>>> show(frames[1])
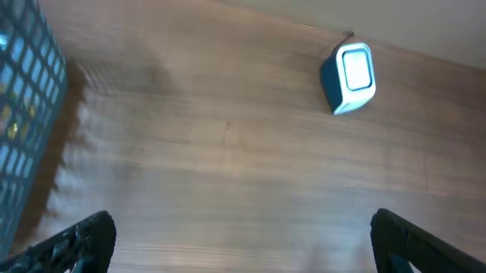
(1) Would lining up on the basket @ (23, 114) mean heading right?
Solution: no
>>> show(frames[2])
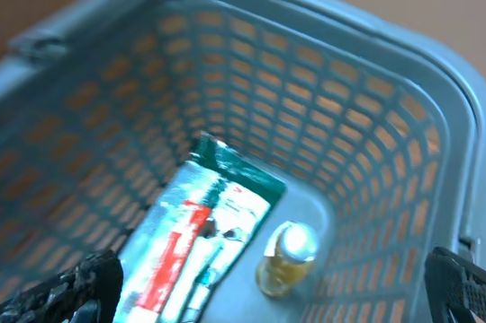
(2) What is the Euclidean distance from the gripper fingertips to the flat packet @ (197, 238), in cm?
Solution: Around 26.6 cm to the flat packet @ (197, 238).
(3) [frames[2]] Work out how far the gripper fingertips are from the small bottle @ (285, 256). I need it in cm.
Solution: Looks like 14.7 cm.
